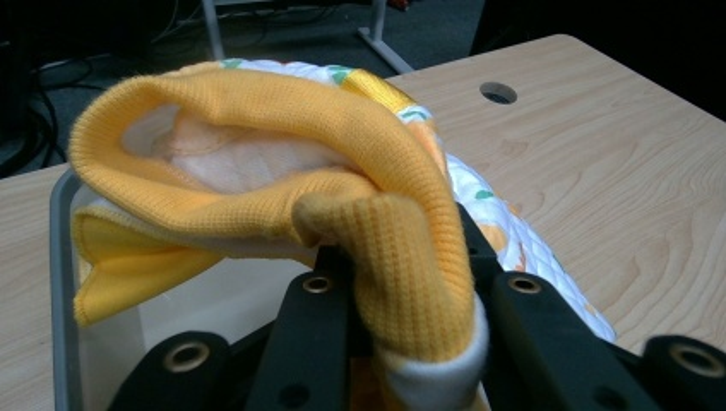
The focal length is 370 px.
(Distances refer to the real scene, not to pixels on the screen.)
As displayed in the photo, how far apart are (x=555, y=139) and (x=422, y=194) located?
422 millimetres

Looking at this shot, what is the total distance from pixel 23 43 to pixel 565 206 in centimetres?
173.4

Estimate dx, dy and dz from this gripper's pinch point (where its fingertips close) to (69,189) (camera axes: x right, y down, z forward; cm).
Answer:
(-18.0, -1.7, 10.0)

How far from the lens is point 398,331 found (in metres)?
0.07

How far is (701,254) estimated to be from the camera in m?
0.34

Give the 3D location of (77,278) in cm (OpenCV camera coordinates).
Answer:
(-14.7, 3.7, 19.0)

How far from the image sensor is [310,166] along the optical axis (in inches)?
3.50

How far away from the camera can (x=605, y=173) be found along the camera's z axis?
0.40 meters

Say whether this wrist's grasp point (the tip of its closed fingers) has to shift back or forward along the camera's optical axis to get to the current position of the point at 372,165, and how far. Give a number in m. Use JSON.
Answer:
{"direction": "back", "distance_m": 0.034}

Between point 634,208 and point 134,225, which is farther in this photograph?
point 634,208

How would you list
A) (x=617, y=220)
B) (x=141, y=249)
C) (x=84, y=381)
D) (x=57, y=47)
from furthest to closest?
(x=57, y=47) → (x=617, y=220) → (x=84, y=381) → (x=141, y=249)

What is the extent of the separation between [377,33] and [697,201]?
5.337ft

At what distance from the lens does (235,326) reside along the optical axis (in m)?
0.26

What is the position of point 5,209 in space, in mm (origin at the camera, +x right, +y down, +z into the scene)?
(-285, 3, 295)

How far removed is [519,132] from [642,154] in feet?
0.48

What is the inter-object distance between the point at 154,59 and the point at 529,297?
1.83 metres

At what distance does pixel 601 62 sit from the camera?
1.864 feet

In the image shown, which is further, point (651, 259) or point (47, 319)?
point (651, 259)

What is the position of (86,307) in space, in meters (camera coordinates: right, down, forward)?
(-0.082, 0.030, 0.109)

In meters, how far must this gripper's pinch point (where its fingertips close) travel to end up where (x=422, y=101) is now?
0.37

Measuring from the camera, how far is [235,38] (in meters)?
1.72

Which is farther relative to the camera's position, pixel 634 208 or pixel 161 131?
pixel 634 208

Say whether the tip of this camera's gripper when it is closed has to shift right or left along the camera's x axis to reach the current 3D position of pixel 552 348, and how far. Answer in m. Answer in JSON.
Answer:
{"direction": "right", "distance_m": 0.019}

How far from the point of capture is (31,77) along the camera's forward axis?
4.418 ft

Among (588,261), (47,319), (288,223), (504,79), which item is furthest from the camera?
(504,79)

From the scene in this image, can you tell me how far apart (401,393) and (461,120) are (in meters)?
0.41

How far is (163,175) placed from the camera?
93mm
